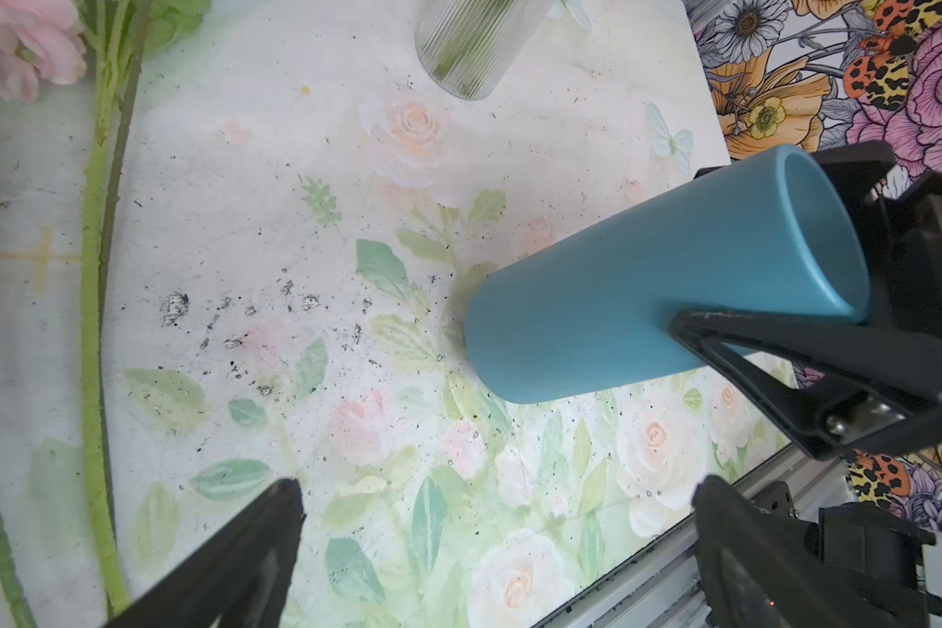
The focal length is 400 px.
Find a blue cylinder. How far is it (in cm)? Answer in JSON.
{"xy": [744, 239], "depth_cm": 14.8}
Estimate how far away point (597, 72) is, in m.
0.524
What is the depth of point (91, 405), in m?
0.198
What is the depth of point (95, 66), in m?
0.236
